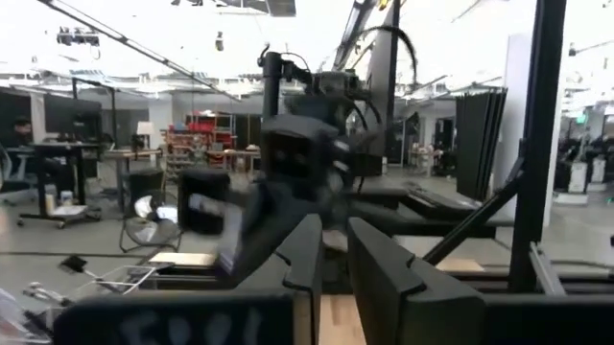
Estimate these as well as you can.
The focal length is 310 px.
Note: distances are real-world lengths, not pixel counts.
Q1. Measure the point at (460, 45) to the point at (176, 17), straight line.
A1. ~3.8 meters

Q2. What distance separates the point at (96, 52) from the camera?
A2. ~4.3 meters

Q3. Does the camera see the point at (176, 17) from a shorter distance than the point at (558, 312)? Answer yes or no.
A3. no

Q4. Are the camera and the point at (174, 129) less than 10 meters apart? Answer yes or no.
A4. yes

